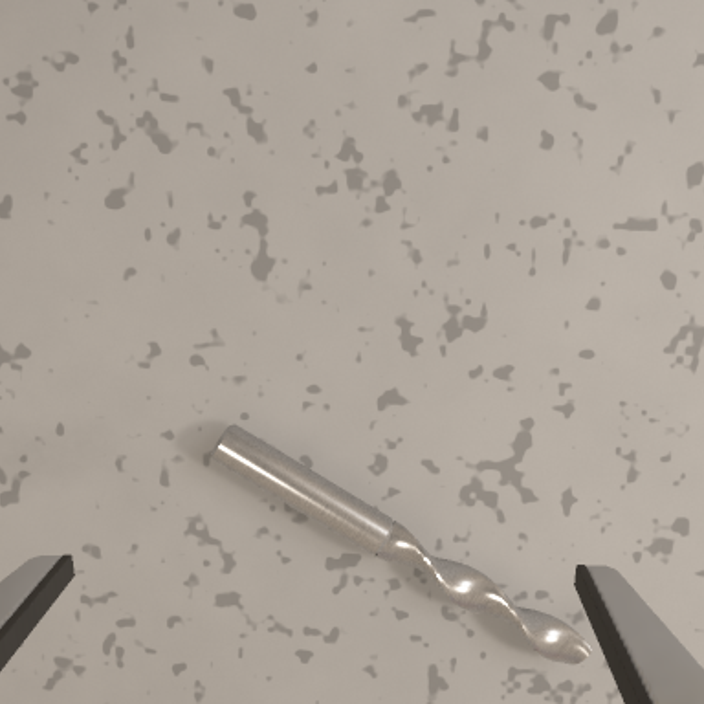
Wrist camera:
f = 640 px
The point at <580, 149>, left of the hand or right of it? right
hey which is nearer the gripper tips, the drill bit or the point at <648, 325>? the drill bit
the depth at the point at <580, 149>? 17.8 centimetres
